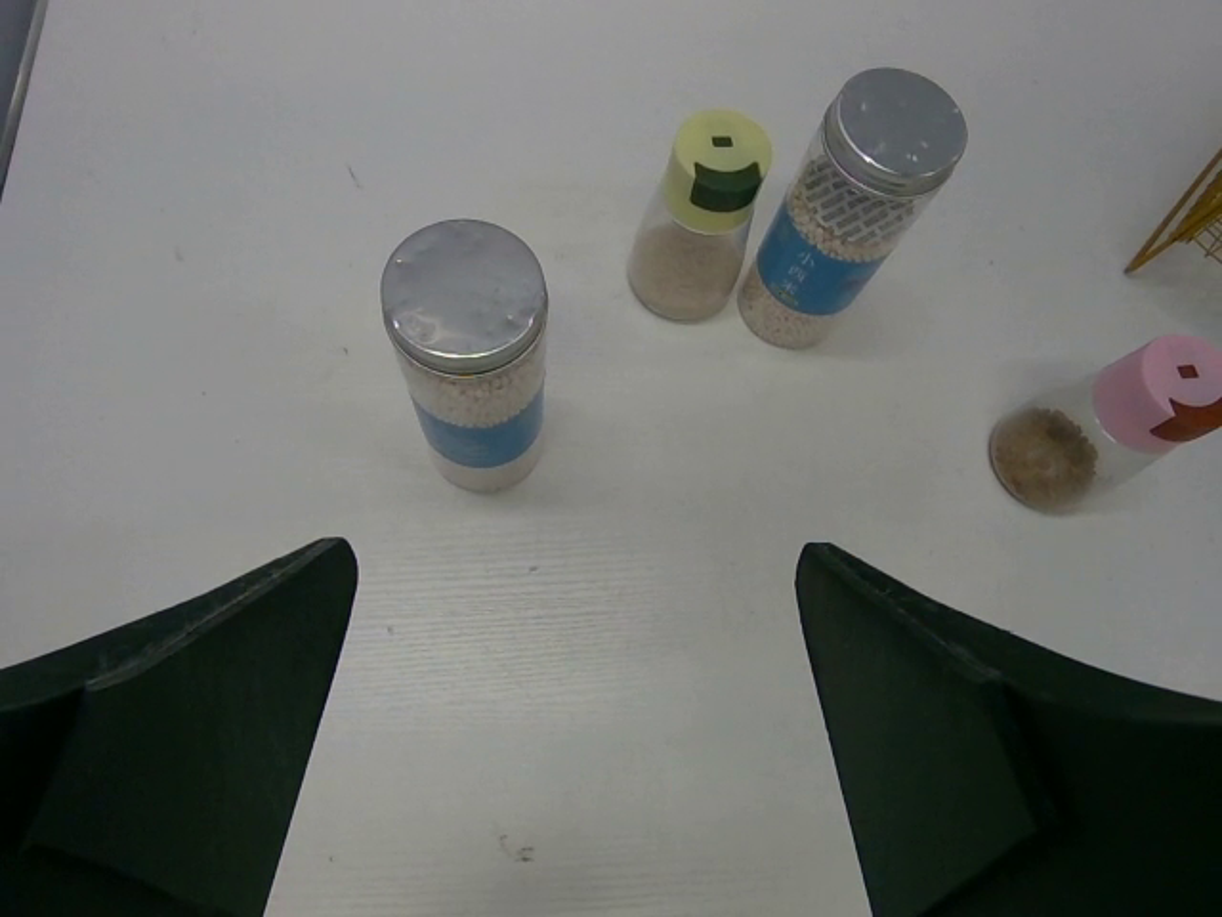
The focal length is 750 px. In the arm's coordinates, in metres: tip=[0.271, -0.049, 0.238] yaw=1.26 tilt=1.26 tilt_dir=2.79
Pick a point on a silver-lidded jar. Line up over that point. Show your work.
Silver-lidded jar: at (464, 291)
Going straight down, the gripper lands at: (540, 675)
Error right in the image ≈ -0.034 m
Error up in the image ≈ 0.110 m
Image right, in the arm's axes = (cos(yaw), sin(yaw)) = (cos(1.26), sin(1.26)) = (0.306, 0.952)
Image up, in the arm's axes = (-sin(yaw), cos(yaw)) = (-0.952, 0.306)
Move = error right × image right + error up × image up = -0.034 × (0.306, 0.952) + 0.110 × (-0.952, 0.306) = (-0.115, 0.001) m
Target = tip + move = (0.271, -0.049) + (-0.115, 0.001) = (0.156, -0.048) m
Length of the move = √((-0.115)² + 0.001²) = 0.115 m
Already lined up (within 0.02 m)? 0.115 ≥ 0.02, so no
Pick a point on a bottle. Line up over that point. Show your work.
Bottle: at (1089, 434)
Going straight down, the gripper lands at: (540, 675)
Error right in the image ≈ 0.256 m
Error up in the image ≈ 0.108 m
Image right, in the arm's axes = (cos(yaw), sin(yaw)) = (cos(1.26), sin(1.26)) = (0.306, 0.952)
Image up, in the arm's axes = (-sin(yaw), cos(yaw)) = (-0.952, 0.306)
Move = error right × image right + error up × image up = 0.256 × (0.306, 0.952) + 0.108 × (-0.952, 0.306) = (-0.024, 0.277) m
Target = tip + move = (0.271, -0.049) + (-0.024, 0.277) = (0.247, 0.228) m
Length of the move = √((-0.024)² + 0.277²) = 0.278 m
Already lined up (within 0.02 m)? 0.278 ≥ 0.02, so no
